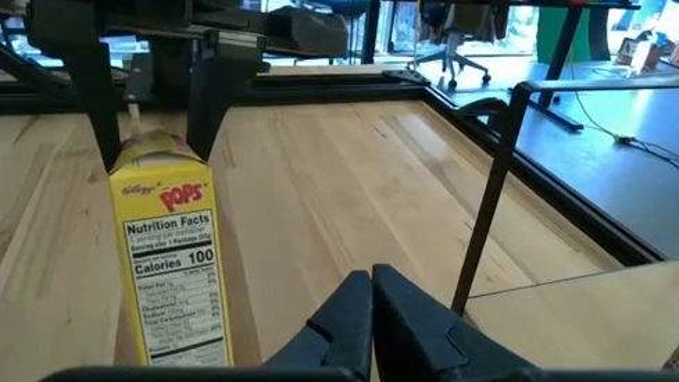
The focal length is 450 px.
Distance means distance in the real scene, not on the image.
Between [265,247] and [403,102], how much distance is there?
0.41 meters

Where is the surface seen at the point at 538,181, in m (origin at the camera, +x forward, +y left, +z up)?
(0.494, -0.215, 0.010)

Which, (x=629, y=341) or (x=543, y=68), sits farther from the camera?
(x=543, y=68)

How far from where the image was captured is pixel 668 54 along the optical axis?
4.37m

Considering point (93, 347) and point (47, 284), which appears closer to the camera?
point (93, 347)

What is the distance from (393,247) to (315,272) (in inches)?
2.98

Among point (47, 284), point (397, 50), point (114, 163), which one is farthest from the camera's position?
point (397, 50)

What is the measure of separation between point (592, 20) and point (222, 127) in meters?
4.38

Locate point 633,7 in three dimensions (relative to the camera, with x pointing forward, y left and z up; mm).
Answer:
(2863, -1836, 1144)

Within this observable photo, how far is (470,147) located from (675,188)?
2.48 m

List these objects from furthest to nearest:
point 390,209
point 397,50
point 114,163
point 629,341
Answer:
1. point 397,50
2. point 390,209
3. point 629,341
4. point 114,163

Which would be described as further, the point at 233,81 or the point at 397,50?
the point at 397,50

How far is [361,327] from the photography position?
0.07 m

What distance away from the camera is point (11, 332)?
278 mm

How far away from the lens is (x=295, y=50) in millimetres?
226

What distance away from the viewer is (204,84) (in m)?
0.22

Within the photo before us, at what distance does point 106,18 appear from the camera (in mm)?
197

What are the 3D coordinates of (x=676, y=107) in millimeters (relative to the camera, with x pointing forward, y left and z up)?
(3555, -2628, 648)

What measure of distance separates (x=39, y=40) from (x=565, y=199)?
453mm

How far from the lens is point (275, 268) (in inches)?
13.90

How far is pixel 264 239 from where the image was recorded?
383mm

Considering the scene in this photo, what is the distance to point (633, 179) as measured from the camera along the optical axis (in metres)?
2.50

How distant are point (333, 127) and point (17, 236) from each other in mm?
369
